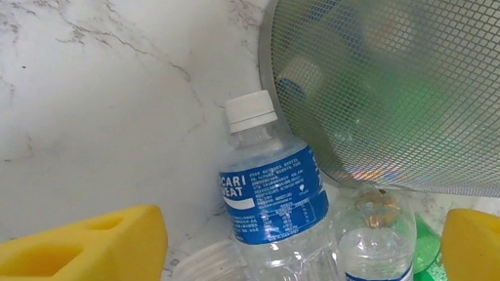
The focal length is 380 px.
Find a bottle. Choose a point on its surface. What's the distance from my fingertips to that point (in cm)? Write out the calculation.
Where the fingertips would meet: at (304, 226), depth: about 9.5 cm
Bottle: at (270, 180), depth: about 22.3 cm
Ahead = object depth - fingertip depth = 22.3 - 9.5 = 12.8 cm
Right of the fingertips: about -1.9 cm
Down from the fingertips: about 1.2 cm
Straight-line distance = sqrt(ahead^2 + right^2 + down^2) = sqrt(12.8^2 + (-1.9)^2 + 1.2^2) = 13.0 cm
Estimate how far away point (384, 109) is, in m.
0.223
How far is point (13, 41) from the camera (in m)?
0.196
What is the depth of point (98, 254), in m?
0.068
